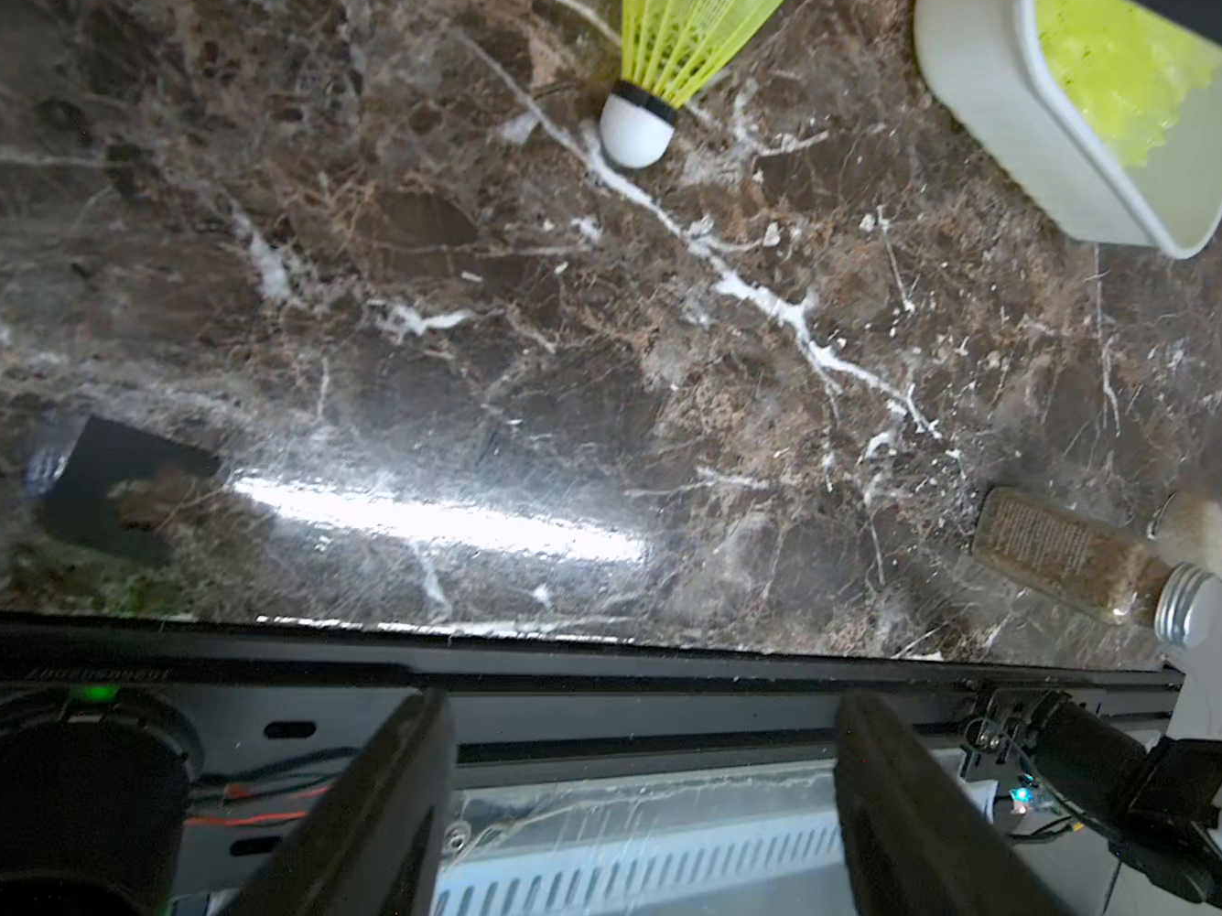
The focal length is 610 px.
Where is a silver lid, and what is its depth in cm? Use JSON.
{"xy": [1189, 593], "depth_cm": 32.3}
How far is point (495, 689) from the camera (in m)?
0.26
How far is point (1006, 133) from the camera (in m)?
0.30
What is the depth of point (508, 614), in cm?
25.4
